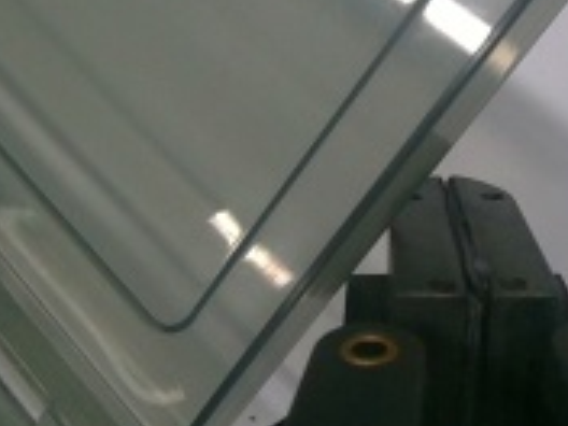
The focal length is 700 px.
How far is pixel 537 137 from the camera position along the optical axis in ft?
0.447

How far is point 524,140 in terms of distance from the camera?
5.38 inches

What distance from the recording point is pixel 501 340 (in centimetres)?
7.2

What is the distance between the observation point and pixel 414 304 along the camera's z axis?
0.073 meters

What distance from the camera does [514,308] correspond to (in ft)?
0.234

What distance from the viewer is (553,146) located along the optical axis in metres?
0.135

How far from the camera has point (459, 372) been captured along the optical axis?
74 mm
